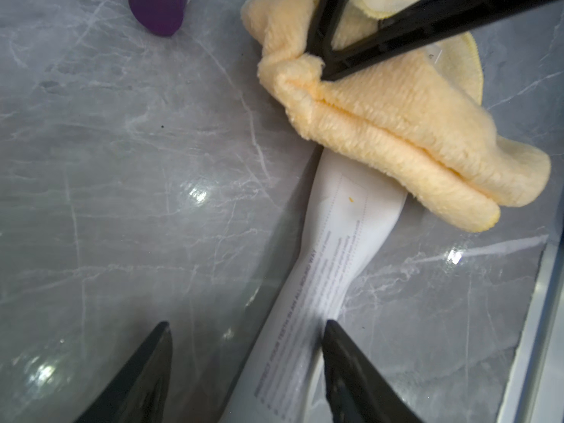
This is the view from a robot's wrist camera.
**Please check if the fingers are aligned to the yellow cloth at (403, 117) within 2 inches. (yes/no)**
No

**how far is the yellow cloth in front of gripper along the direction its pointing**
1.7 inches

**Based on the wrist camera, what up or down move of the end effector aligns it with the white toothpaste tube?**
1.0 inches up

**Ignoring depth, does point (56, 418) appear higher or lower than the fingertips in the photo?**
Lower

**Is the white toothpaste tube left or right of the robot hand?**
Right

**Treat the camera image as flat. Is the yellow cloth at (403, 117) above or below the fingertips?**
Above

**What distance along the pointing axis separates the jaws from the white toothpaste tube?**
2.0 inches

